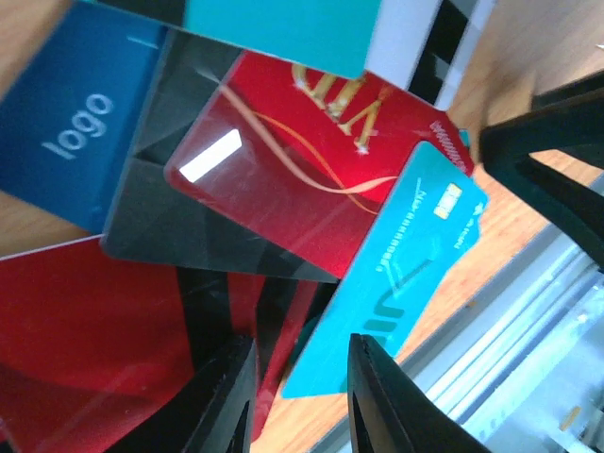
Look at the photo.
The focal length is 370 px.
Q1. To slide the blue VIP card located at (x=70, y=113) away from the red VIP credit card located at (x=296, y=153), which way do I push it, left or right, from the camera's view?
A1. Left.

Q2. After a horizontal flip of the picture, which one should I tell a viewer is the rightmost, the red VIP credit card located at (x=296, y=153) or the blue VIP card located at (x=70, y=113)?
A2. The blue VIP card.

